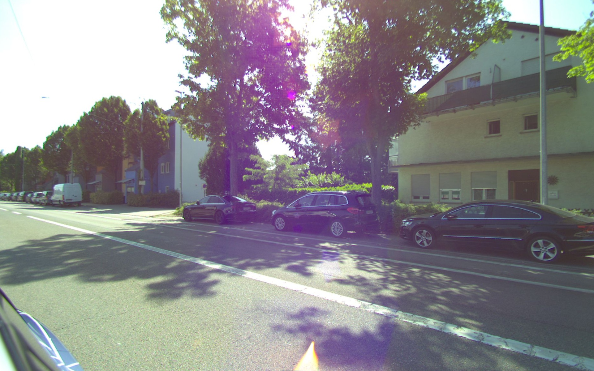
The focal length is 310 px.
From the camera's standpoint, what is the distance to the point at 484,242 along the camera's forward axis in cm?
783

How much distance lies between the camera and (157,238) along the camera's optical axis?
9.92m

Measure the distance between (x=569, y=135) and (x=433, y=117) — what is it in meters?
6.12

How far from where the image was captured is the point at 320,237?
11134 millimetres

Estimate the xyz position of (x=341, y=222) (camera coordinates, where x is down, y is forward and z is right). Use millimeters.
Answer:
(1292, 10696, 1691)

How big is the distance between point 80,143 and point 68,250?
36.9 metres

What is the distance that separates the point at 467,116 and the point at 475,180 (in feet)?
11.8

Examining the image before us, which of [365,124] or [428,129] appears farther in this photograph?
[428,129]

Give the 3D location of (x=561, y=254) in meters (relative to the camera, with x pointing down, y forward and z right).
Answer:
(1.51, 6.89, 6.02)

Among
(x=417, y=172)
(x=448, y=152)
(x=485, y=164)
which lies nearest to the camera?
(x=485, y=164)

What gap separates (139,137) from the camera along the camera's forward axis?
1229 inches

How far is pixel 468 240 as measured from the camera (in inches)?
314

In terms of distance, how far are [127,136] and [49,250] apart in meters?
27.9

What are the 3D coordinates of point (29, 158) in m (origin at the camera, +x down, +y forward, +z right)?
(-5.31, 64.65, -55.01)

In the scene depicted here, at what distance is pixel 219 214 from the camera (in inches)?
598

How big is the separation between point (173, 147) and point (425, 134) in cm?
2680

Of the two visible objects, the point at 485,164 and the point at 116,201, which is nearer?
the point at 485,164

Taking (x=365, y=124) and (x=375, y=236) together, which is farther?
(x=365, y=124)

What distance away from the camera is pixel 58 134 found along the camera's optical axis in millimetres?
52431

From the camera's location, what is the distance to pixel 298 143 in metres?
38.8

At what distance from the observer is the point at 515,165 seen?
15.7 meters

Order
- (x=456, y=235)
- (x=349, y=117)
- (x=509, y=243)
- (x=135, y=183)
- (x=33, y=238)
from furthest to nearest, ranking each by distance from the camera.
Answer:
(x=135, y=183) > (x=349, y=117) > (x=33, y=238) > (x=456, y=235) > (x=509, y=243)

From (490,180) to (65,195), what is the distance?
1589 inches
